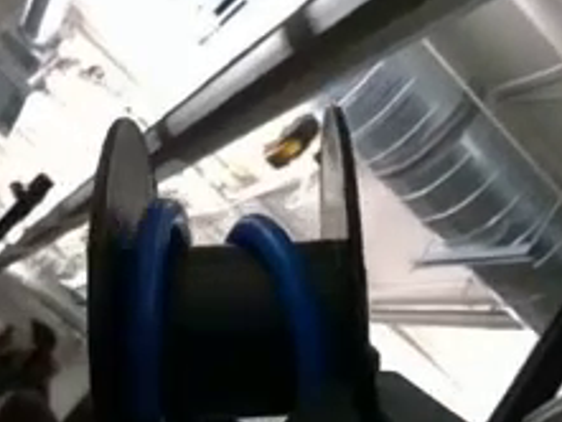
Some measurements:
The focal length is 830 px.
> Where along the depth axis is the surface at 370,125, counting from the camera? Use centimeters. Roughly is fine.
290 cm
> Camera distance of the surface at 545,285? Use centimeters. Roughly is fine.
303 cm
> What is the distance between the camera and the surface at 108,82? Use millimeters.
4662 mm
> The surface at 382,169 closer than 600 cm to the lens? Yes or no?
Yes
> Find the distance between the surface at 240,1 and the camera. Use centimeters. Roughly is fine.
277 cm
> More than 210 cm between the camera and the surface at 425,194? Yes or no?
Yes
